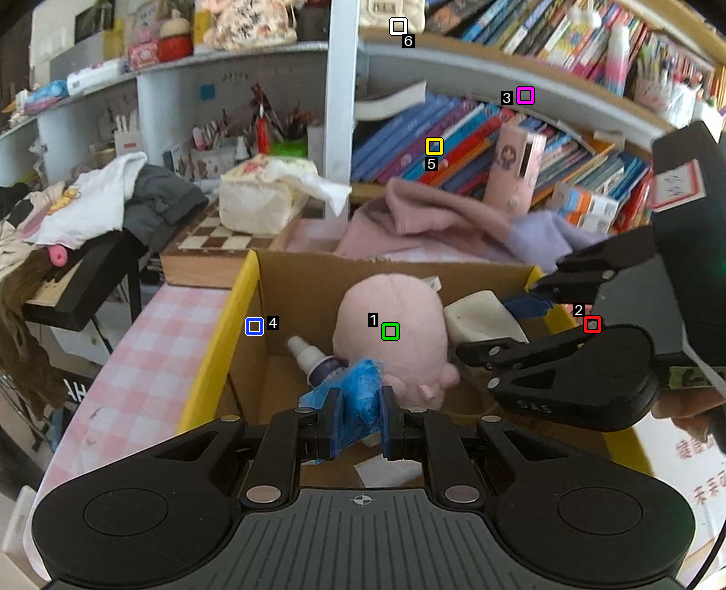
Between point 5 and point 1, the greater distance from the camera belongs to point 5.
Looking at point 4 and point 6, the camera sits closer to point 4.
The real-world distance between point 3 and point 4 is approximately 72.7 centimetres.
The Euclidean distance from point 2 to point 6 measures 49.3 centimetres.
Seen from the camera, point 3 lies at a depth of 56.8 centimetres.
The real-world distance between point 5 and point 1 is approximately 47.6 centimetres.
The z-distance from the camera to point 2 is 13.2 centimetres.
